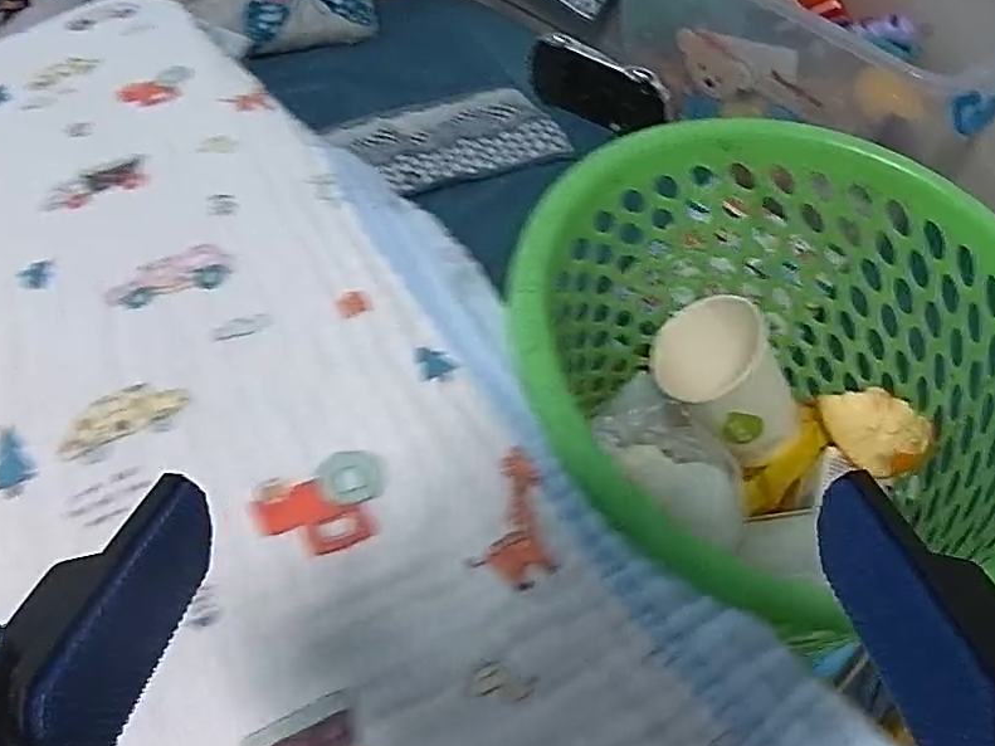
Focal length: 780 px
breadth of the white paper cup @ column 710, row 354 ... 5.6cm
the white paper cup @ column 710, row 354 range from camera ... 40.9cm
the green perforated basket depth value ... 40.0cm
